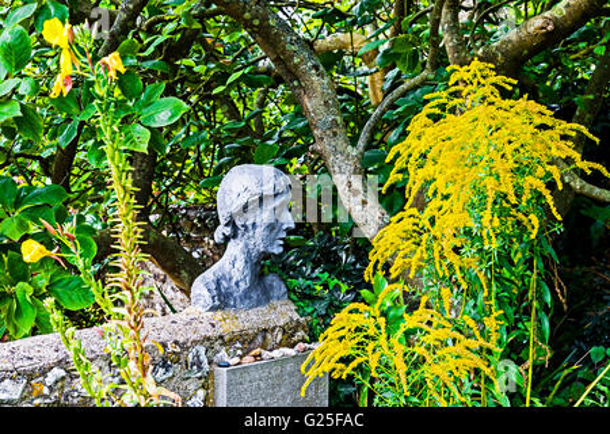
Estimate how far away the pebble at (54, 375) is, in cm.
151.9
